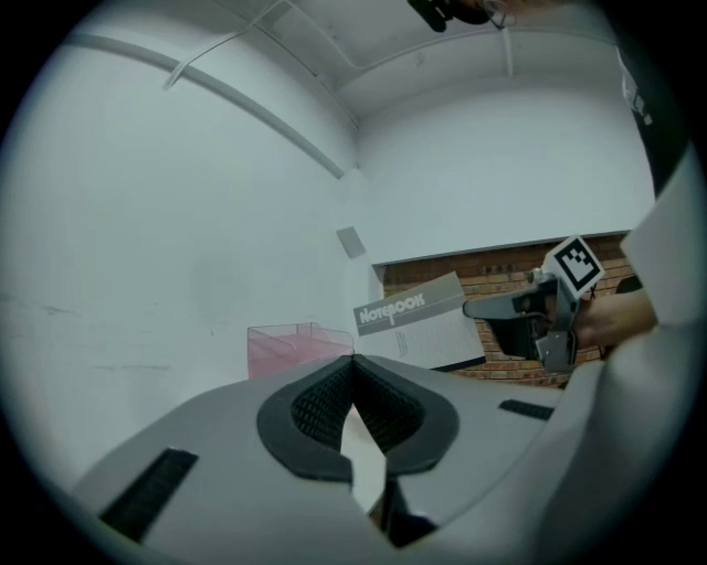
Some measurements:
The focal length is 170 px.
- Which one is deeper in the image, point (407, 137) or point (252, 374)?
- point (407, 137)
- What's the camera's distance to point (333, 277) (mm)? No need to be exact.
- approximately 1034 millimeters
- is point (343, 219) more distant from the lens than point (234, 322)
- yes
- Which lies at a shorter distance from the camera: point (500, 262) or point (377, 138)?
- point (500, 262)
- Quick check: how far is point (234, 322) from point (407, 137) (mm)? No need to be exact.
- approximately 1685 millimeters
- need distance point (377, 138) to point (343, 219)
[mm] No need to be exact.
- approximately 941 millimeters
